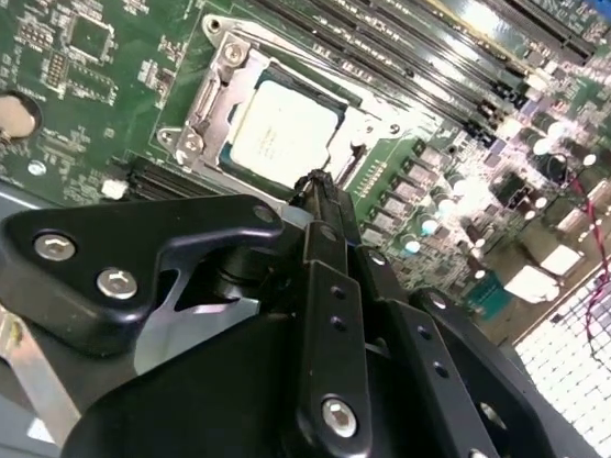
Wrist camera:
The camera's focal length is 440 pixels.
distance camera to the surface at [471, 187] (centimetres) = 23.1
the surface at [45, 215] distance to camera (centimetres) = 7.7
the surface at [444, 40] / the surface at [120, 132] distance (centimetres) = 15.5
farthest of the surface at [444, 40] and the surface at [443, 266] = surface at [443, 266]
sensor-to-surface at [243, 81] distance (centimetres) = 19.1
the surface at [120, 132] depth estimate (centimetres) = 20.8
